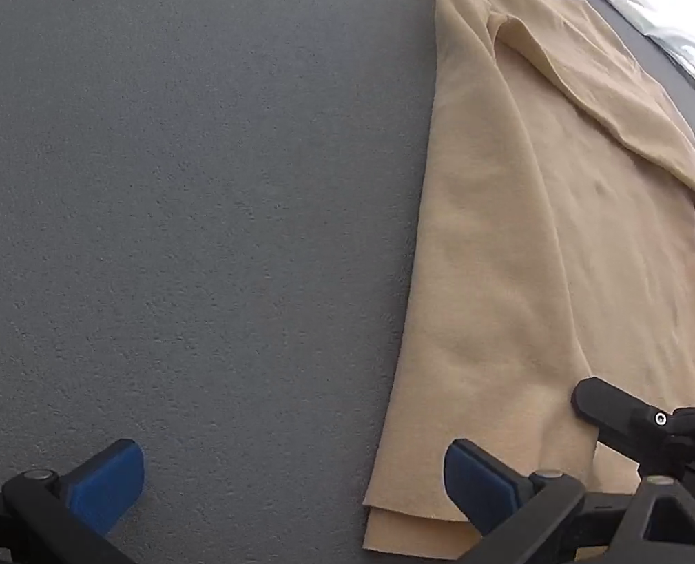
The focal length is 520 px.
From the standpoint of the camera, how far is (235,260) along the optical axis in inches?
7.33

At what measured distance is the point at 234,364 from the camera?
17.1 cm

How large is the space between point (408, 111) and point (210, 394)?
0.177 metres

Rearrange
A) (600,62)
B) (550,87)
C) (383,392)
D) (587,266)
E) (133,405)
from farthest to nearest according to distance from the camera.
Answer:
(600,62), (550,87), (587,266), (383,392), (133,405)

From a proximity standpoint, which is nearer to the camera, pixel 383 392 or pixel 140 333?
pixel 140 333

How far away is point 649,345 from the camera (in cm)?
27.6

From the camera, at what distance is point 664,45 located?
22.15 inches

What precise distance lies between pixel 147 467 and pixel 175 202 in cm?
9.6

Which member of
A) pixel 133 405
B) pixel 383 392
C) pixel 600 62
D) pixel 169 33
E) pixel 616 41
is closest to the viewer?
pixel 133 405

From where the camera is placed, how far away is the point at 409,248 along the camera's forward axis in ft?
0.734

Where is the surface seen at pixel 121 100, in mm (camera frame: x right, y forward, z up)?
(-92, 192, 78)

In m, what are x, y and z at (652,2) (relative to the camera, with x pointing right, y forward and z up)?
(0.421, 0.533, 0.383)

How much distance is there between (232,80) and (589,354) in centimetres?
22.0

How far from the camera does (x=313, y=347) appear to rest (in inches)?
7.34

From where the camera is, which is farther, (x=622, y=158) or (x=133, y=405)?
(x=622, y=158)

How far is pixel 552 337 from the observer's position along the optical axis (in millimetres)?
202

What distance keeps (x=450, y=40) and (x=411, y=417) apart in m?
0.225

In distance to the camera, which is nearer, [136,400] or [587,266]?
[136,400]

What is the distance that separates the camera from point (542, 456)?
0.180 meters

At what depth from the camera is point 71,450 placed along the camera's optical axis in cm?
13.7

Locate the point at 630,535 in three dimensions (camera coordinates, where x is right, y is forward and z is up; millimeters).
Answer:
(49, 70, -41)

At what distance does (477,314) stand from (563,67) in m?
0.259

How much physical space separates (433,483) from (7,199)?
18.5 centimetres
